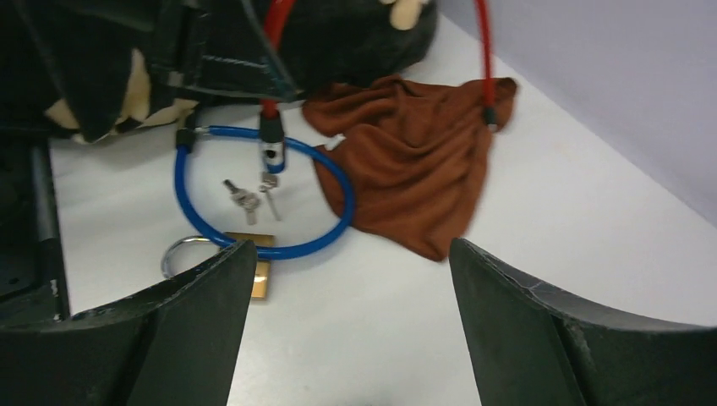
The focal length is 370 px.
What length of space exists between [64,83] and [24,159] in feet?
0.391

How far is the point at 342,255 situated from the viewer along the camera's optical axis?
0.376 metres

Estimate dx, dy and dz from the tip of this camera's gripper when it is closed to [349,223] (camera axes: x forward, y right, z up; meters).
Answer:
(0.243, -0.006, -0.004)

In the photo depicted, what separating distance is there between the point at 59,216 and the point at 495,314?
0.426m

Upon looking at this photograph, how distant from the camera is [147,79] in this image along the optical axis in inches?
15.07

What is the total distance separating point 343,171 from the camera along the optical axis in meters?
0.433

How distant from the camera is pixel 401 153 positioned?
45.3 cm

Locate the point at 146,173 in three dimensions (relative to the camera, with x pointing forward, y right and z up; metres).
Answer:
(0.408, -0.236, 0.034)

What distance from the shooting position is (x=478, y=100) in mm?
513

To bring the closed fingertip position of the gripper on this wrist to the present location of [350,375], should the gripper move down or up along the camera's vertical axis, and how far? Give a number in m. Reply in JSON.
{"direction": "down", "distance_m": 0.127}

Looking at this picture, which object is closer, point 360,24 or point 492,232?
point 492,232

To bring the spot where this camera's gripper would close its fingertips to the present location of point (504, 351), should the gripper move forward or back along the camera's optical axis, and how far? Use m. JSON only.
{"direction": "back", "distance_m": 0.054}

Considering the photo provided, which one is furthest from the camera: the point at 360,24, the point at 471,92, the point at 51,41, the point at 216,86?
the point at 471,92

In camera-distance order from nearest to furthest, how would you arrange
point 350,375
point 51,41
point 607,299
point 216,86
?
point 216,86 < point 350,375 < point 51,41 < point 607,299

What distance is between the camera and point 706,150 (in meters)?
0.486

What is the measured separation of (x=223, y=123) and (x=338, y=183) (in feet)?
0.584

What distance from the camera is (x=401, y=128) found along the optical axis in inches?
18.68

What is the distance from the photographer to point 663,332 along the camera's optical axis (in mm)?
46

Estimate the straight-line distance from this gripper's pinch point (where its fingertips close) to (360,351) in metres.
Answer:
0.203

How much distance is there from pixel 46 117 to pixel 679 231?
0.747 metres

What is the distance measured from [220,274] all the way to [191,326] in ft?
0.068

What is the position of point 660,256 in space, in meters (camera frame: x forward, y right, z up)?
(0.430, 0.362, -0.062)

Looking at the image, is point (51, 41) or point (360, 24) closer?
point (51, 41)

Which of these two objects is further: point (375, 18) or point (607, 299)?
point (375, 18)

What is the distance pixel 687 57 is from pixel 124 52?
66.8cm

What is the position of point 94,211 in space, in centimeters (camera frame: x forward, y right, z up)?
(37.1, -26.9, -0.8)

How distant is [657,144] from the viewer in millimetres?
532
